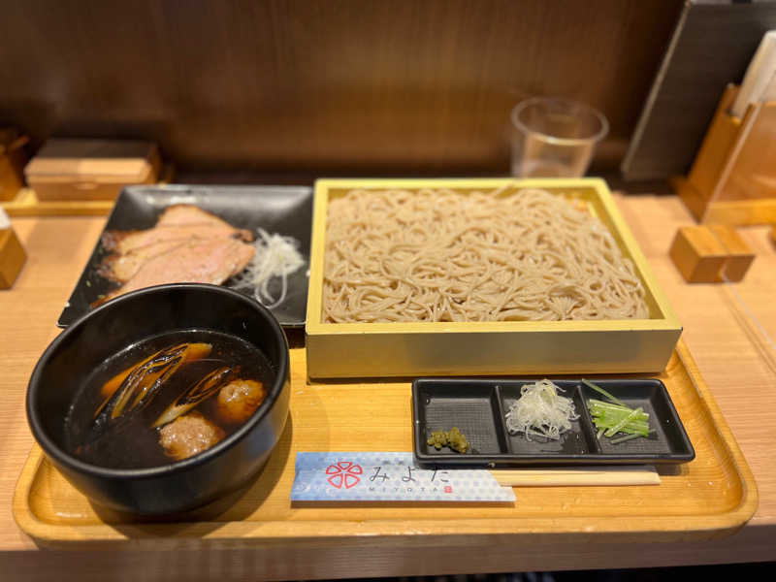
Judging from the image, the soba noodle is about 21.3 centimeters long.
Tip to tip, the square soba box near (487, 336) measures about 22.6 centimeters.
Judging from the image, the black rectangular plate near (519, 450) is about 16.3 centimeters long.
